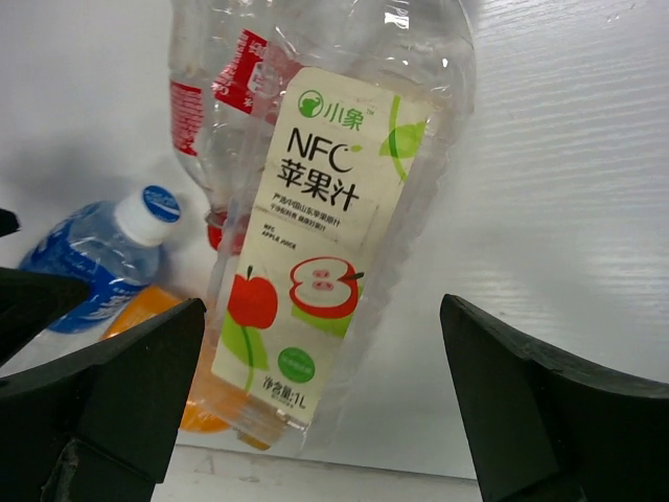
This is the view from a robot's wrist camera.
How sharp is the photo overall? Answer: A little soft, but large print is readable.
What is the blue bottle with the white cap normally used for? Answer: It is normally used to hold a drink and keep it sealed between sips.
Relative to the camera, is the spot at pixel (382, 133) nearer than the spot at pixel (598, 412)? True or false? Answer: False
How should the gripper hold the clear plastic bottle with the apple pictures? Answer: Grip it gently around the sides, since thin plastic can dent or crumple if squeezed hard.
Which is nearer in depth, the fruit-print bottle @ (324, 230) or the spot at pixel (549, 335)? Answer: The fruit-print bottle @ (324, 230)
